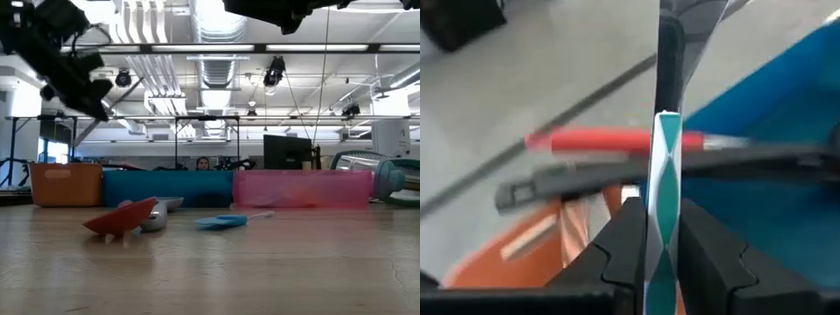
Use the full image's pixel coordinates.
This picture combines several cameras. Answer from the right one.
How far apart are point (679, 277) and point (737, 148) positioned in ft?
0.613

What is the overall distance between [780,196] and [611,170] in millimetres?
151

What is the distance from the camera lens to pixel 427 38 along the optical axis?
7.564 feet

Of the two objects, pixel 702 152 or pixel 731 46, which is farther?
pixel 731 46

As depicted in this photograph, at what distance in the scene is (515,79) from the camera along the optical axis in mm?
2034

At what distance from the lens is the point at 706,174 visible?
252 mm

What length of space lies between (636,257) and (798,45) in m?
0.317

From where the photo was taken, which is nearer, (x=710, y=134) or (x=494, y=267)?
(x=494, y=267)

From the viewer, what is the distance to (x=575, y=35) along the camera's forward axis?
7.122 ft

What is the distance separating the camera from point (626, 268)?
6.5 centimetres

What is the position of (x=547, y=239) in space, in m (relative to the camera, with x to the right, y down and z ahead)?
(-0.060, 0.059, 0.262)

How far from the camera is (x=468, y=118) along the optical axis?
1.923 m

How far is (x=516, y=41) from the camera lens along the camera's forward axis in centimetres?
228.1

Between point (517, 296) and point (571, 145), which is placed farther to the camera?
point (571, 145)

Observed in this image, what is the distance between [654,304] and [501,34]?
2599mm

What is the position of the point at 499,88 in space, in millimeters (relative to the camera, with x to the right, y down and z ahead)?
(-733, -387, 2016)

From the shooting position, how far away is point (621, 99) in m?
1.742
